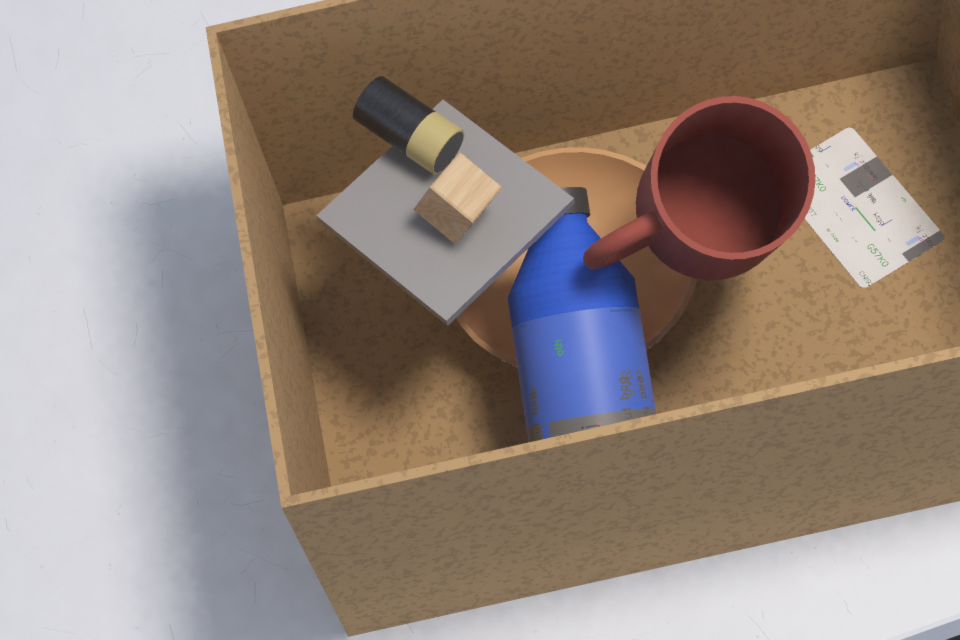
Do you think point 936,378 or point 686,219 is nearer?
point 936,378

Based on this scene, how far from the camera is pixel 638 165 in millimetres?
1148

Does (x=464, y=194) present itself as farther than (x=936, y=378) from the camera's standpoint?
Yes

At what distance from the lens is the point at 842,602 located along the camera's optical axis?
106.4cm

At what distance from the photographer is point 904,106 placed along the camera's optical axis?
1186mm

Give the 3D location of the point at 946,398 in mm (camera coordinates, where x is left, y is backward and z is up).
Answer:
(-208, -968, -35)

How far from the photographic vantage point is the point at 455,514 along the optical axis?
97.7cm

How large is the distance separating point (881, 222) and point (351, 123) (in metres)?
0.29

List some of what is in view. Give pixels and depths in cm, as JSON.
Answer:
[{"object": "battery", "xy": [408, 125], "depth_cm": 104.7}, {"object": "mug", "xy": [717, 191], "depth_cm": 107.2}]

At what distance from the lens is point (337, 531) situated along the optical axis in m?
0.97

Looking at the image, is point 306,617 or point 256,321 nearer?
point 256,321

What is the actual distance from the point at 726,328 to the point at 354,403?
199 mm

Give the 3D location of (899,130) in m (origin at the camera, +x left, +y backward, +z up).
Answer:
(-0.228, -1.180, 0.103)

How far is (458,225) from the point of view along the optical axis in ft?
3.37

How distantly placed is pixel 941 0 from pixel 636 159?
0.18 meters

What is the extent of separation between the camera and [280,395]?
3.230 ft

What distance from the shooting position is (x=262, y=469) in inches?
44.63

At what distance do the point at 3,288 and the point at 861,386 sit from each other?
0.51 metres
